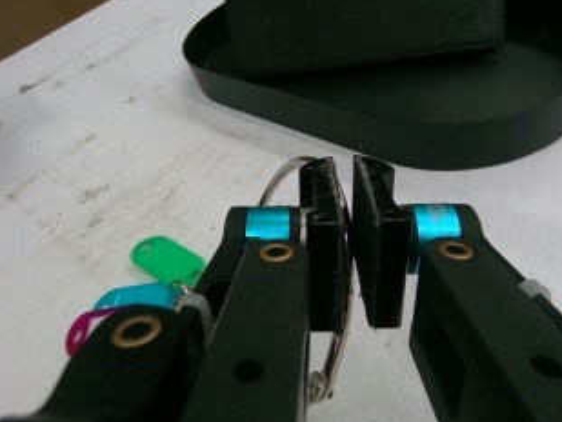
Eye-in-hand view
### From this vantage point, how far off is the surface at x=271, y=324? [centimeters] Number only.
5.6

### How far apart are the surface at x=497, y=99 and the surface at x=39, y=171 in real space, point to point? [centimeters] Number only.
32.3

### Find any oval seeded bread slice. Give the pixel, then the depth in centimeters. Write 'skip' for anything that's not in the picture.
skip

